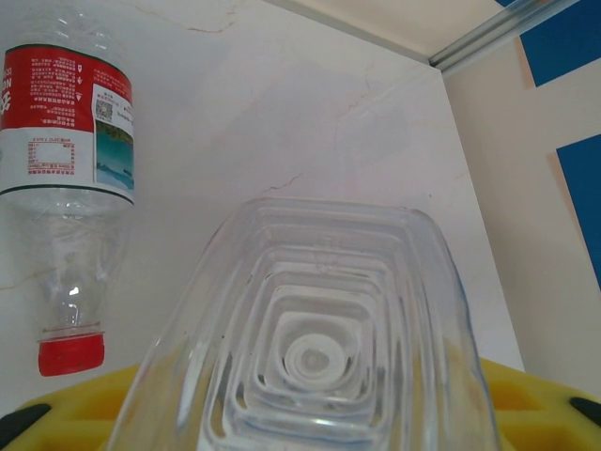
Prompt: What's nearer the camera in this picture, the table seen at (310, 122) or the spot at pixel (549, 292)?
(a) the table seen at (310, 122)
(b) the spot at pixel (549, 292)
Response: (a) the table seen at (310, 122)

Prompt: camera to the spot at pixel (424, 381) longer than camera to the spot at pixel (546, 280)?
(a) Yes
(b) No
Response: (b) No

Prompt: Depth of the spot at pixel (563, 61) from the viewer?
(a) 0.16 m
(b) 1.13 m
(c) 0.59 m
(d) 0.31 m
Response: (c) 0.59 m

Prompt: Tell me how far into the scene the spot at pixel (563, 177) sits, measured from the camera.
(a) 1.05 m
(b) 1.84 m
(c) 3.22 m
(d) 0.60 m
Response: (d) 0.60 m

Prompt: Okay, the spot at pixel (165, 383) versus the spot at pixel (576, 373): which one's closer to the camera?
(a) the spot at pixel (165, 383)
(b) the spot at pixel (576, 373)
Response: (a) the spot at pixel (165, 383)

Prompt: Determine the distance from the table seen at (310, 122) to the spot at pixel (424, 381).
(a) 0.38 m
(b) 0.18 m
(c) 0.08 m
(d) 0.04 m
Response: (a) 0.38 m

